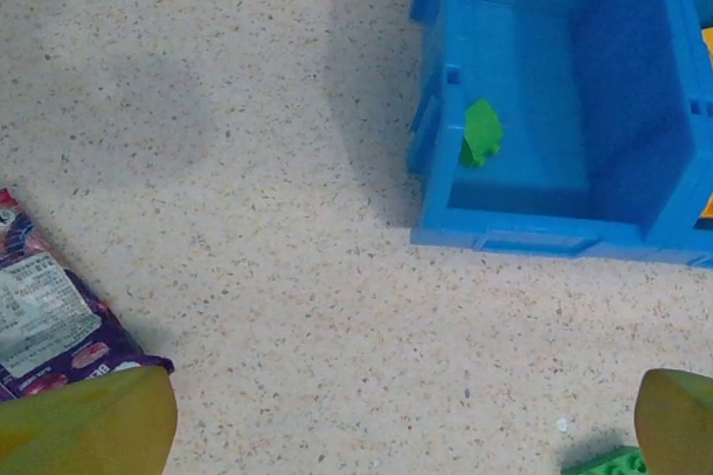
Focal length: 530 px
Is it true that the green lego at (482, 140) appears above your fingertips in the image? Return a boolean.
true
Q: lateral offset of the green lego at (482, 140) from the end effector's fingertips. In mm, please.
53 mm right
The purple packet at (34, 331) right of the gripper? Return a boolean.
false
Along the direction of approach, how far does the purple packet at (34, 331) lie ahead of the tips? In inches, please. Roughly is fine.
roughly 6 in
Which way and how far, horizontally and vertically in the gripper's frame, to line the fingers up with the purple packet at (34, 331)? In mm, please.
197 mm left, 117 mm down
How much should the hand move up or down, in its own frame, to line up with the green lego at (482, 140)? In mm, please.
56 mm down
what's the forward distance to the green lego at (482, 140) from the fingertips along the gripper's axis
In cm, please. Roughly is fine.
roughly 28 cm
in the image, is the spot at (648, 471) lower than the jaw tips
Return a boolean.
true
